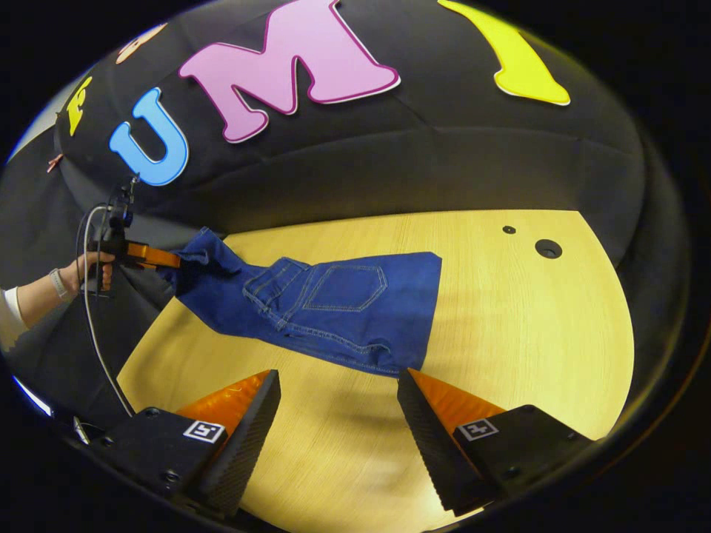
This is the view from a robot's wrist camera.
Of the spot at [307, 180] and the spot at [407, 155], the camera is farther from the spot at [307, 180].
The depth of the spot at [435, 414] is 85 millimeters.
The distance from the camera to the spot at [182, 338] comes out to 462 millimeters.
